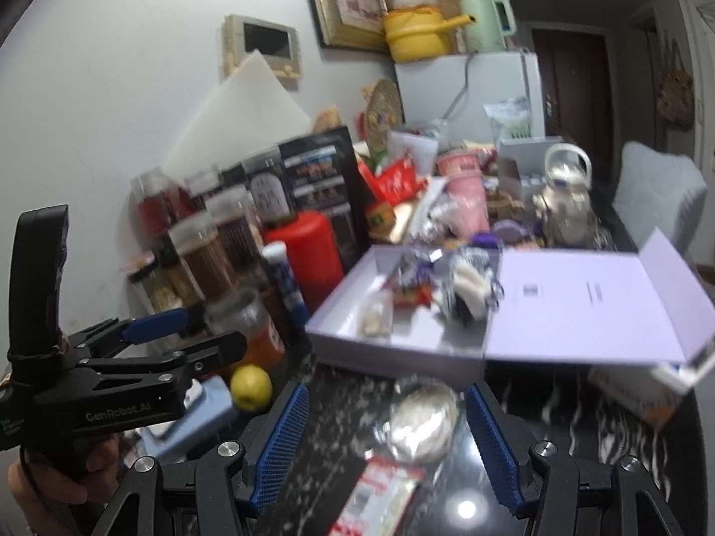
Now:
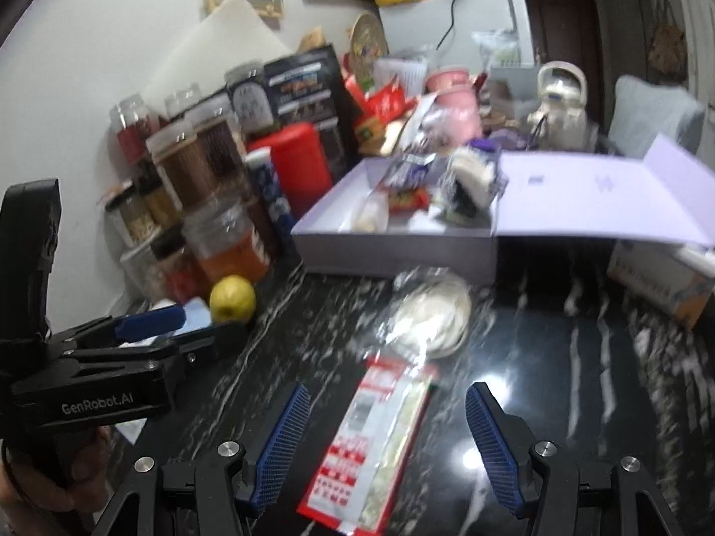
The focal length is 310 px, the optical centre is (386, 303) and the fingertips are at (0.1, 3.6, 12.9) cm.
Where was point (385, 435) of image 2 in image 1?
[378, 521]
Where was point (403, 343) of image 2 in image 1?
[397, 446]
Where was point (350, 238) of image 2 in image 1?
[358, 344]
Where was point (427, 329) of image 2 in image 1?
[418, 437]
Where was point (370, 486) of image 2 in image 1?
out of view
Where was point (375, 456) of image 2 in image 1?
out of view
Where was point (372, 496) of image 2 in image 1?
out of view
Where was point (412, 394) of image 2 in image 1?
[402, 491]
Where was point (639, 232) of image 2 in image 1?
[619, 355]
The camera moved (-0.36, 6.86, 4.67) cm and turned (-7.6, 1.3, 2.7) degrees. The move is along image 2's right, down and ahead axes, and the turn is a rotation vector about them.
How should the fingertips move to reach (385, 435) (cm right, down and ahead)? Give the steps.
Match in image 1: (378, 521)
Lens distortion: too large to triangulate
Estimated depth ≈ 19.7 cm
Right of the camera ≈ -0.1 cm
Down from the camera ≈ 8.9 cm
From the fingertips = (right, down, depth) − fingertips = (-0.1, 8.9, 19.7) − (0.1, 3.6, 12.9) = (-0.2, 5.3, 6.8) cm
If I closed now, would that point be between the fingertips? no
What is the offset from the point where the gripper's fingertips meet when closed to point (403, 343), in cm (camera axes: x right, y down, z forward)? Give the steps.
Match in image 1: (397, 446)
Lens distortion: too large to triangulate
Estimated depth ≈ 24.3 cm
Right of the camera = (x − centre x) × depth ÷ focal length = (403 − 386) × 24.3 ÷ 310 = 1.3 cm
Down from the camera = (y − centre y) × depth ÷ focal length = (343 − 303) × 24.3 ÷ 310 = 3.1 cm
From the fingertips = (right, down, depth) − fingertips = (1.3, 3.1, 24.3) − (0.1, 3.6, 12.9) = (1.2, -0.5, 11.4) cm
If I closed now, would that point be between the fingertips? no
